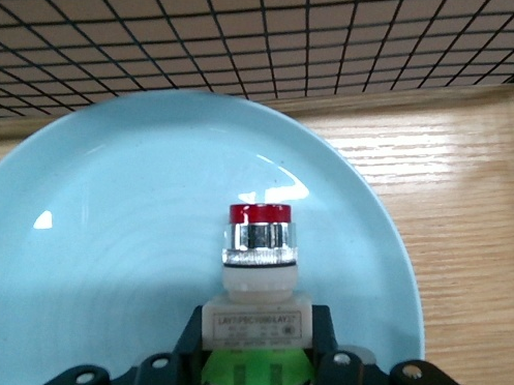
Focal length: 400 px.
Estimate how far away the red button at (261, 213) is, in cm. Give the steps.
Physical size ≈ 2.2 cm
Opposite edges: (230, 213), (290, 213)
Size in the image = 290 − 230 = 60 px
Depth = focal length × physical size ÷ size in the image = 400 × 2.2 ÷ 60 = 14.7 cm
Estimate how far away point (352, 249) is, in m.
0.16
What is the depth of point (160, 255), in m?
0.17
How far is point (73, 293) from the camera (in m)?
0.16
